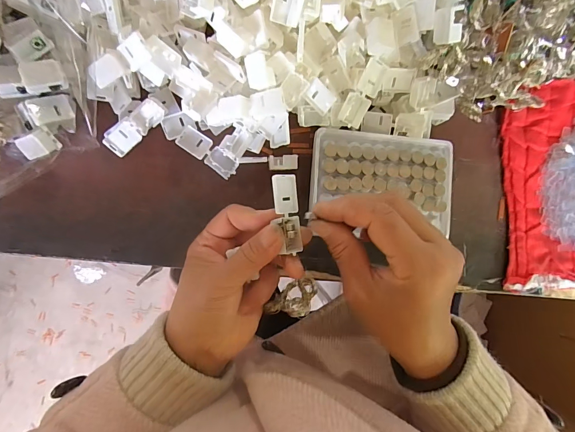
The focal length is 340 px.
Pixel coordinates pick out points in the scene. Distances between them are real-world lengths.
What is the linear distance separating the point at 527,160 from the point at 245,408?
351 millimetres

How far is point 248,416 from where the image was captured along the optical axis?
0.24 meters

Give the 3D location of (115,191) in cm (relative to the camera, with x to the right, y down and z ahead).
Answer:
(-15.1, -2.2, 29.4)

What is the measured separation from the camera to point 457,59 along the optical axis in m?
0.28

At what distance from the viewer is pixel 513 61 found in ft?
0.93

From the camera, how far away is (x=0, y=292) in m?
0.93

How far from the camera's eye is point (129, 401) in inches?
9.42

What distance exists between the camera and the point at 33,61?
0.824 feet

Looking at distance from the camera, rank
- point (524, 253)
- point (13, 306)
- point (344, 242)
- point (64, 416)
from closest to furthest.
point (344, 242) < point (64, 416) < point (524, 253) < point (13, 306)

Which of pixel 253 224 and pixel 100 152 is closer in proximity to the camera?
pixel 253 224

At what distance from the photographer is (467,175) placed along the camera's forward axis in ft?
1.12

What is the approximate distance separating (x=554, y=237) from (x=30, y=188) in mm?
498

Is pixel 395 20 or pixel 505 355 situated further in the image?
pixel 505 355

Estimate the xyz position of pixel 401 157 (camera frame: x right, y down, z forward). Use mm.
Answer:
(104, -53, 305)

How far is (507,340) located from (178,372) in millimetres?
1045

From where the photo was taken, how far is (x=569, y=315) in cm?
80.9

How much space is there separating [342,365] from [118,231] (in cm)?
27.8

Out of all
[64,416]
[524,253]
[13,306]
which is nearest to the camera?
[64,416]

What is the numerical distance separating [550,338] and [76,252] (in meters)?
1.05

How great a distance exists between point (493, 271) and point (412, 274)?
0.21 metres

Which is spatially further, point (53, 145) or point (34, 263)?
point (34, 263)

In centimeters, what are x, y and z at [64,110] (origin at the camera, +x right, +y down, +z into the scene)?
(-17.2, -8.1, 25.9)

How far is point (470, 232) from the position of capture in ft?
1.12
